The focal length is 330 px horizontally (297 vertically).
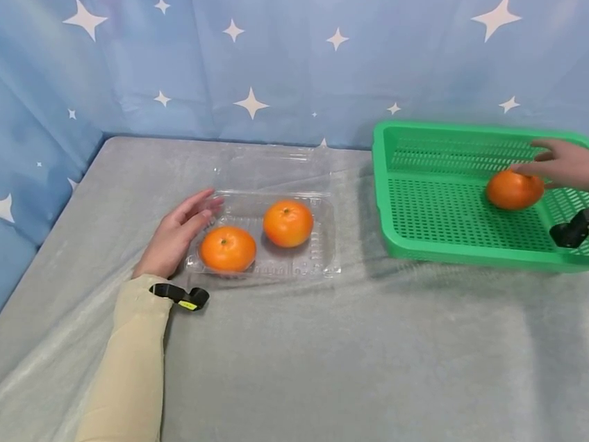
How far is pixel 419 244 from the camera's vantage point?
43.5 cm

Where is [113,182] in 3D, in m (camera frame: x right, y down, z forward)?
(-0.327, -0.077, 0.575)

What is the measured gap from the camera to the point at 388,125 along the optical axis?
0.535 m

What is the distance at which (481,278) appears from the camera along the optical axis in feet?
1.648

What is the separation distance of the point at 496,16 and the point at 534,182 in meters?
0.270

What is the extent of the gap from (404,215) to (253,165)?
28.7 centimetres

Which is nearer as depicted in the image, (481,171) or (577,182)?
(577,182)

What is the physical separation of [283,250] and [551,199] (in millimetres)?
458

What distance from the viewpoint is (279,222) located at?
469 millimetres

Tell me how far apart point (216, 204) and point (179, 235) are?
0.093 meters

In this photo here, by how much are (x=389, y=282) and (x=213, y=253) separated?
25.9cm

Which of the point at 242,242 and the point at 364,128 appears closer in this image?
the point at 242,242

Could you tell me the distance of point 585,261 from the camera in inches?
15.80

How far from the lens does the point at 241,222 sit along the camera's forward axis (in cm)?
54.0

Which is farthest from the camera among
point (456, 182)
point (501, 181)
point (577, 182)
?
point (456, 182)

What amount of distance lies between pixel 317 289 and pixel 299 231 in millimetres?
97

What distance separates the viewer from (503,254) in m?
0.425

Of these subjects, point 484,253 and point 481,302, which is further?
point 481,302

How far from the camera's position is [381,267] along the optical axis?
0.501m

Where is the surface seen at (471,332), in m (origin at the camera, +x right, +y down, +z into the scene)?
(0.236, 0.166, 0.452)

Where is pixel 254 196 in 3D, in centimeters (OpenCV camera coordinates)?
(-6.7, -4.4, 54.1)

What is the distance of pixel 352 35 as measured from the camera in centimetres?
48.5

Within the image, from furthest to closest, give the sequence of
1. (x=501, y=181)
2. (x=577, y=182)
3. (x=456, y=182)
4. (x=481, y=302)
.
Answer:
(x=456, y=182) → (x=501, y=181) → (x=481, y=302) → (x=577, y=182)
